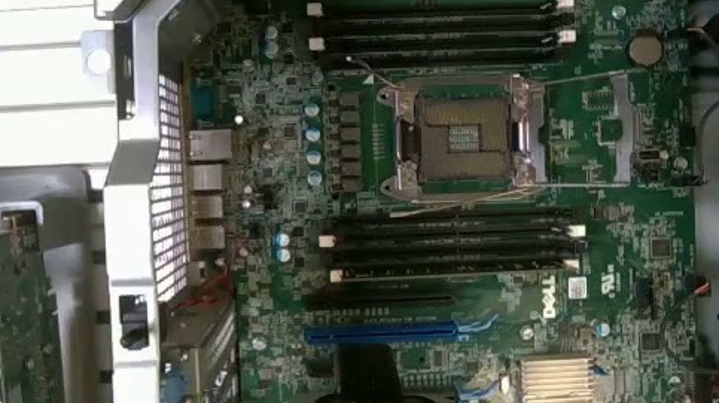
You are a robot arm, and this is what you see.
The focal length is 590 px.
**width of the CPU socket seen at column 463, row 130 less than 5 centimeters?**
Nope.

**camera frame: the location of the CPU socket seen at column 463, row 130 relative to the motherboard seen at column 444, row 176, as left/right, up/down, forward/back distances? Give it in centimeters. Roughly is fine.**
1 centimeter right, 3 centimeters up and 0 centimeters forward.

